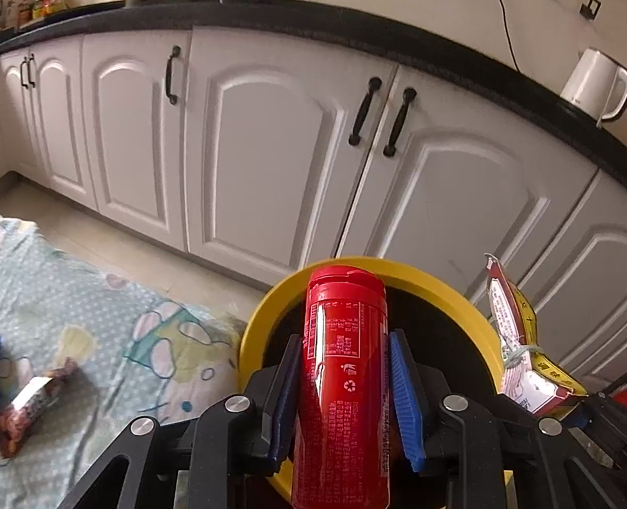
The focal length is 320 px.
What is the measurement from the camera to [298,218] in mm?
660

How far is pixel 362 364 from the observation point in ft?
0.323

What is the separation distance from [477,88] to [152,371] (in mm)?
515

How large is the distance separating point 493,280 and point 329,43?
0.436m

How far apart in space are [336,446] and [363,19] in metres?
1.064

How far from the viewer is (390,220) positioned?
591 mm

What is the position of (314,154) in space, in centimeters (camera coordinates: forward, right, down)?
(55.9, -0.1, -18.0)

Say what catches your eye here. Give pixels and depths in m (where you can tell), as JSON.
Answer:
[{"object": "white kettle", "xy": [597, 84]}, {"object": "red plastic bottle", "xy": [343, 395], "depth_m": 0.091}, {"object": "patterned cloth", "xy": [58, 312]}, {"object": "yellow-rimmed trash bin", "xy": [478, 323], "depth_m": 0.305}, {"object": "snack wrapper", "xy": [32, 406]}]

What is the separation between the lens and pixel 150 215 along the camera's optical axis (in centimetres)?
80.8

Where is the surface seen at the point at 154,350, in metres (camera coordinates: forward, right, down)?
(0.175, -0.100, 0.058)

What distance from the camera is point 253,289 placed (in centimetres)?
91.1

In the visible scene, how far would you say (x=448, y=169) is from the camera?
19.41 inches

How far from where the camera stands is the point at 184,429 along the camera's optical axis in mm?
72

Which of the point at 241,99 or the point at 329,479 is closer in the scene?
the point at 329,479

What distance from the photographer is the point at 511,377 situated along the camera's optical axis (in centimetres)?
15.0

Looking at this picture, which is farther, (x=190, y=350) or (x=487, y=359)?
(x=487, y=359)

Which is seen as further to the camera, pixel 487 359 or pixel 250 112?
pixel 250 112

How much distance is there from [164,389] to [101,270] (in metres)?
0.128
